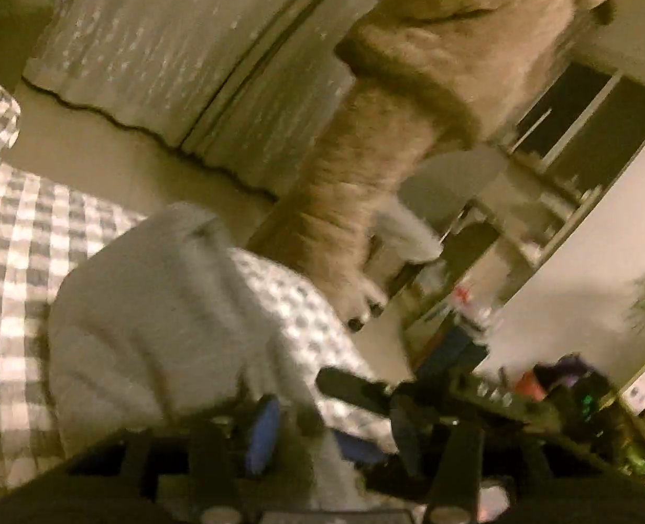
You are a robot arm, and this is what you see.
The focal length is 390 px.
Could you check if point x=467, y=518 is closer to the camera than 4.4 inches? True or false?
True
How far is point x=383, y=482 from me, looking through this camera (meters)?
Depth: 0.221 meters.
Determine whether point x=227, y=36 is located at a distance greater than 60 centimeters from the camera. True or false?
True
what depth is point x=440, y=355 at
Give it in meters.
Maybe 1.454 meters.
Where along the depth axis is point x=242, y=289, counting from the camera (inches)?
Close to 7.8 inches.
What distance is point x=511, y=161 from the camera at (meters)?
It's about 2.211 meters away.
